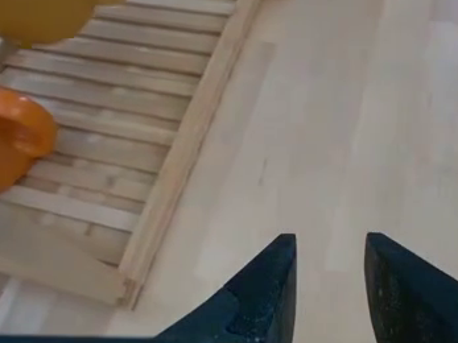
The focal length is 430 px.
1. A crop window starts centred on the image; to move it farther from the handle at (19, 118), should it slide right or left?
right
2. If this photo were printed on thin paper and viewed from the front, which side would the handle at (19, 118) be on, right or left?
left
